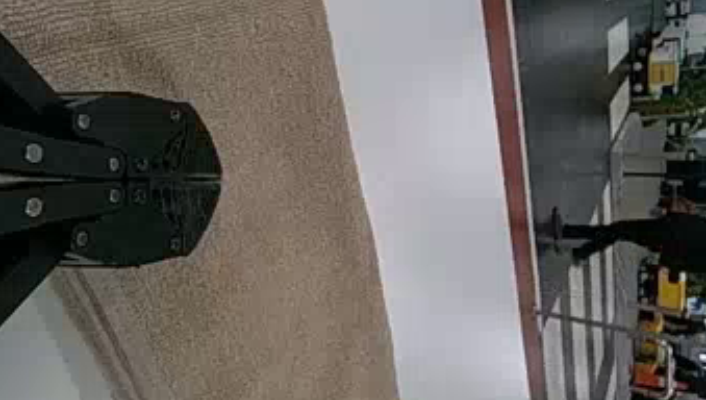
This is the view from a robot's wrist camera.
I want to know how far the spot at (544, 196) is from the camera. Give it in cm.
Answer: Looks like 369.1cm.
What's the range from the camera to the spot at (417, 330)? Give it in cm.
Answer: 44.8cm, roughly.
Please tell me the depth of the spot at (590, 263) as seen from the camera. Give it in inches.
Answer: Looks like 203.4in.
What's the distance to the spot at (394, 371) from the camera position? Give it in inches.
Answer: 16.5in or so.
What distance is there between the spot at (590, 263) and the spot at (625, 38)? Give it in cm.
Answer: The distance is about 403.5cm.
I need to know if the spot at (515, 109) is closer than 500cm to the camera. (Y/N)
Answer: Y
